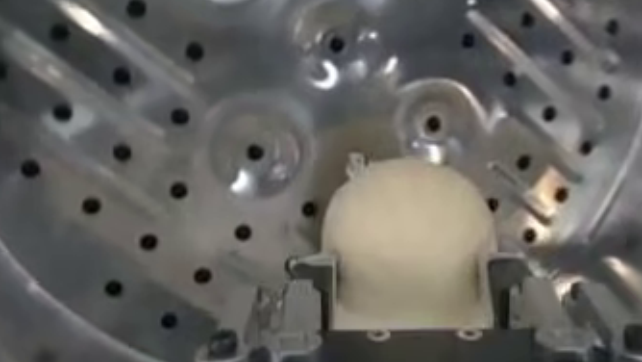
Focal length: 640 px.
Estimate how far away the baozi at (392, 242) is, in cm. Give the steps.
Actual size ~ 6.4 cm
Opposite edges: (321, 242), (496, 242)
Apparent size = 496 - 321 = 175 px
Depth = focal length * actual size / apparent size = 640 * 6.4 / 175 = 23.4 cm
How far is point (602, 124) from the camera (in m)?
0.256
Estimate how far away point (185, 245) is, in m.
0.230
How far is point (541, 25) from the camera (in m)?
0.249
